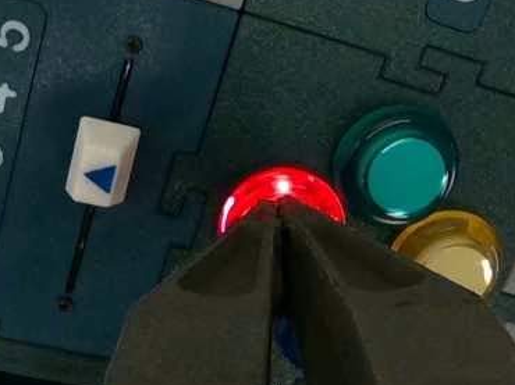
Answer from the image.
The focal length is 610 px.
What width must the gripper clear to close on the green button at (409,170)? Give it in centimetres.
2.0
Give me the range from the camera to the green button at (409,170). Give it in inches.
5.9
